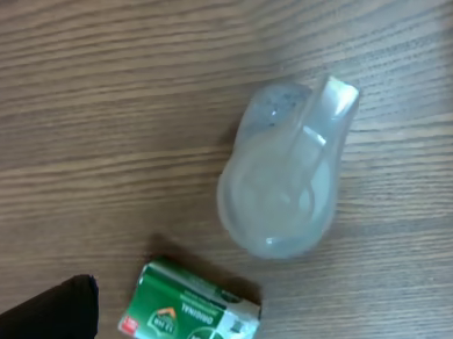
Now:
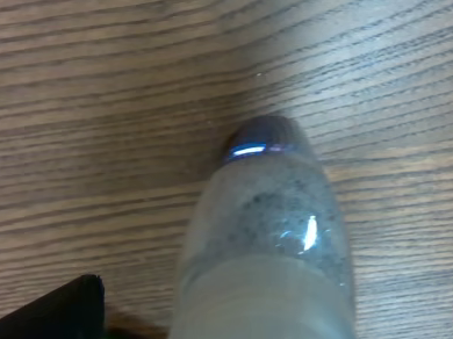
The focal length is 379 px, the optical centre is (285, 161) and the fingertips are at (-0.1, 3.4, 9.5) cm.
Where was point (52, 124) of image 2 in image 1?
[138, 98]
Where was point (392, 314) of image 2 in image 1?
[375, 253]
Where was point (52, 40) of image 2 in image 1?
[145, 41]
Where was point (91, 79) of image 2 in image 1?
[167, 68]
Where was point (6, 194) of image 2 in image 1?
[99, 147]
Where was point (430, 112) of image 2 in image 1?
[401, 97]
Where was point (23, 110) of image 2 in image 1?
[120, 88]
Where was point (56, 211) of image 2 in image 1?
[132, 161]
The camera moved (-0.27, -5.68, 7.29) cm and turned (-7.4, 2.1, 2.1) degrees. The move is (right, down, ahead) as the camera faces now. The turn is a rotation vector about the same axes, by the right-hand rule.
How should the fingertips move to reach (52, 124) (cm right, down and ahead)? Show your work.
Match in image 1: (138, 98)
Lens distortion: small
With the camera's turn undone = (138, 98) rotated by (7.4, -2.1, -2.1) degrees = (114, 51)
Shift in y = 51 − 124 = -73 px
Pixels from centre = 51 − 161 = -110 px
Depth = (focal length × move down − pixels from centre × move ahead) ÷ shift = (379 × (-5.68) − (-110) × 7.29) ÷ (-73) = (-2152.72 − (-801.9)) ÷ (-73) = -1350.82 ÷ (-73) = 18.5 cm
Right of the camera = (x − centre x) × depth ÷ focal length = (52 − 285) × 18.5 ÷ 379 = -11.4 cm
Down from the camera = (y − centre y) × depth ÷ focal length = (124 − 161) × 18.5 ÷ 379 = -1.8 cm
Offset = (right, down, depth) − fingertips = (-11.4, -1.8, 18.5) − (-0.1, 3.4, 9.5) = (-11.3, -5.2, 9.0) cm
Between the fingers? no
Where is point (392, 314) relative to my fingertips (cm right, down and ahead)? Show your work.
Match in image 1: (375, 253)
Lens distortion: small
With the camera's turn undone = (375, 253) rotated by (7.4, -2.1, -2.1) degrees = (361, 199)
Shift in y = 199 − 314 = -115 px
Pixels from centre = 199 − 161 = 38 px
Depth = (focal length × move down − pixels from centre × move ahead) ÷ shift = (379 × (-5.68) − 38 × 7.29) ÷ (-115) = (-2152.72 − 277.02) ÷ (-115) = -2429.74 ÷ (-115) = 21.1 cm
Right of the camera = (x − centre x) × depth ÷ focal length = (392 − 285) × 21.1 ÷ 379 = 6.0 cm
Down from the camera = (y − centre y) × depth ÷ focal length = (314 − 161) × 21.1 ÷ 379 = 8.5 cm
Offset = (right, down, depth) − fingertips = (6.0, 8.5, 21.1) − (-0.1, 3.4, 9.5) = (6.1, 5.1, 11.6) cm
Between the fingers? no
